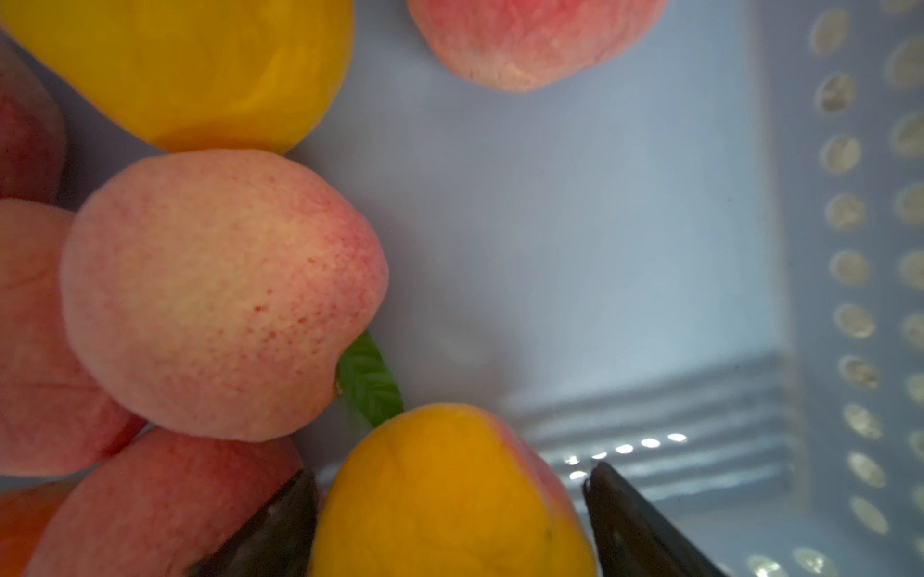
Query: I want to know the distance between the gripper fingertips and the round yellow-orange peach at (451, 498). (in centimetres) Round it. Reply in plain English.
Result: Straight-line range from the fingertips to the round yellow-orange peach at (451, 498): 4 centimetres.
